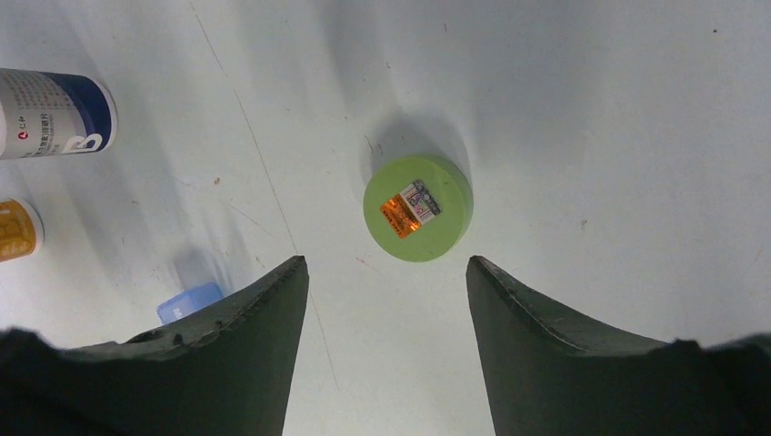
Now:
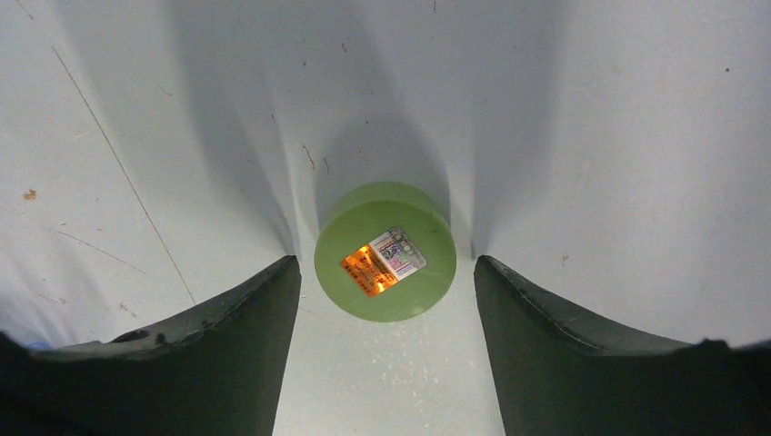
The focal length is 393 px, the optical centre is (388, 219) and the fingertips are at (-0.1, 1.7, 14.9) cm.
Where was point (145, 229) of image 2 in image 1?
[272, 202]
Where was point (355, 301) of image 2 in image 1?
[391, 241]
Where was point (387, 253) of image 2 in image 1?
[413, 201]
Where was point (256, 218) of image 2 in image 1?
[336, 190]
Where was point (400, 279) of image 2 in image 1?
[422, 224]
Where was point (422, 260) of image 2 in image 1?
[438, 208]
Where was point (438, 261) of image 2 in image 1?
[450, 209]
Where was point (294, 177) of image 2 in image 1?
[359, 158]
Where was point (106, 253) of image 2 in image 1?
[251, 220]
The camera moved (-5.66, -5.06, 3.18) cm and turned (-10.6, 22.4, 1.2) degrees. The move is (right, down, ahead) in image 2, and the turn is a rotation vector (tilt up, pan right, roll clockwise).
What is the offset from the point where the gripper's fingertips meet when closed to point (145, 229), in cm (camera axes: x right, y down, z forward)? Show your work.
Same point in image 1: (272, 202)
Lens distortion: small
With the camera's turn undone = (272, 202) rotated by (10.6, -22.4, -1.2) degrees = (63, 119)
Disparity in y = 119 - 229 = -110 px
Pixels from centre = 119 - 219 = -100 px
Depth = (focal length × move down - pixels from centre × move ahead) / disparity = (393 × (-5.06) - (-100) × 3.18) / (-110) = (-1988.58 - (-318)) / (-110) = -1670.58 / (-110) = 15.2 cm
Right of the camera = (x - centre x) × depth / focal length = (145 - 388) × 15.2 / 393 = -9.4 cm
Down from the camera = (y - centre y) × depth / focal length = (229 - 219) × 15.2 / 393 = 0.4 cm
From the fingertips = (right, down, depth) - fingertips = (-9.4, 0.4, 15.2) - (-0.1, 1.7, 14.9) = (-9.3, -1.3, 0.3) cm
Between the fingers? no
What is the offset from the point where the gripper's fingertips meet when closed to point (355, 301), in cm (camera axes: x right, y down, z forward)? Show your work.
Same point in image 1: (391, 241)
Lens distortion: small
With the camera's turn undone = (391, 241) rotated by (10.6, -22.4, -1.2) degrees = (228, 168)
Disparity in y = 168 - 301 = -133 px
Pixels from centre = 168 - 219 = -51 px
Depth = (focal length × move down - pixels from centre × move ahead) / disparity = (393 × (-5.06) - (-51) × 3.18) / (-133) = (-1988.58 - (-162.18)) / (-133) = -1826.4 / (-133) = 13.7 cm
Right of the camera = (x - centre x) × depth / focal length = (355 - 388) × 13.7 / 393 = -1.2 cm
Down from the camera = (y - centre y) × depth / focal length = (301 - 219) × 13.7 / 393 = 2.9 cm
From the fingertips = (right, down, depth) - fingertips = (-1.2, 2.9, 13.7) - (-0.1, 1.7, 14.9) = (-1.1, 1.2, -1.2) cm
Between the fingers? yes
